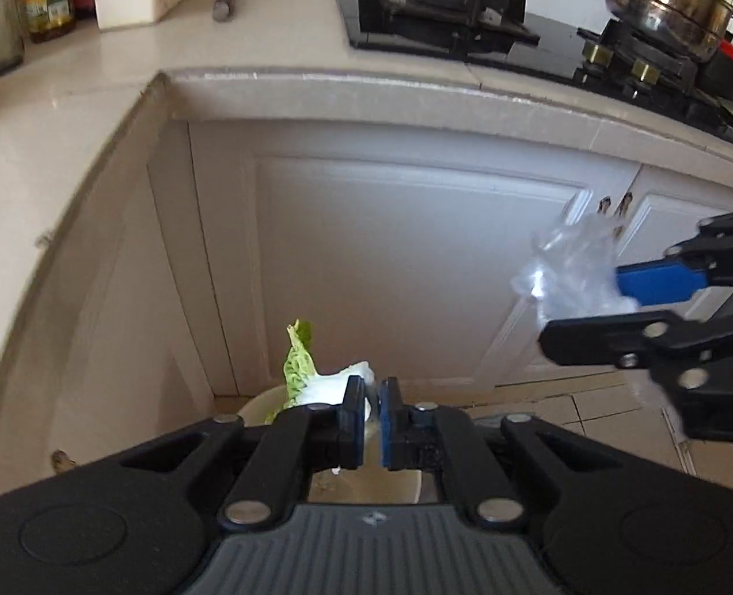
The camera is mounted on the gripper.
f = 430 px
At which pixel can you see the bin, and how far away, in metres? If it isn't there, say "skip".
(258, 407), 0.515 metres
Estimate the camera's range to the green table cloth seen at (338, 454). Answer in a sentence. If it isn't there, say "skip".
skip
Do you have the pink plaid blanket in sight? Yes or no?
No.
